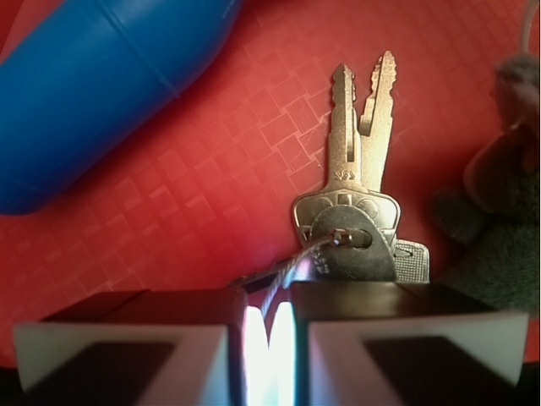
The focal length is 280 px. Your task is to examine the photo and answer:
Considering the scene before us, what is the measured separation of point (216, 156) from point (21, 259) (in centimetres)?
7.2

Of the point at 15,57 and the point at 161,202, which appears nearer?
the point at 15,57

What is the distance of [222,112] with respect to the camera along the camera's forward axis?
8.2 centimetres

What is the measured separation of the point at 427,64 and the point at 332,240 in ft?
0.204

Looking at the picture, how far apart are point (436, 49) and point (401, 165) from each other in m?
0.039

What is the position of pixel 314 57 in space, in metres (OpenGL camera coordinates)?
(0.017, 0.044, -0.081)

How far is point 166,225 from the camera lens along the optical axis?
0.272 feet

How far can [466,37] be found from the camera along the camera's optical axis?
0.267 ft

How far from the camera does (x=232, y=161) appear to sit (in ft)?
0.270

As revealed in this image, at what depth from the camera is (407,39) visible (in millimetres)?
81

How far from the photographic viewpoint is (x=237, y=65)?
8.1 centimetres

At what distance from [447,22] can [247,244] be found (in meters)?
0.095

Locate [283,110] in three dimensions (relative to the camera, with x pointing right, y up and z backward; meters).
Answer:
(0.008, 0.028, -0.082)

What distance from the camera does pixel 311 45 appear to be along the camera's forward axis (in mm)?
81

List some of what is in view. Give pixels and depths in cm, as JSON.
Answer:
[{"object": "silver keys", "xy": [360, 216], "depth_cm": 7.7}]

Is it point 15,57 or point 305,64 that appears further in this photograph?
point 305,64

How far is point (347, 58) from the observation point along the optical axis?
0.081 m
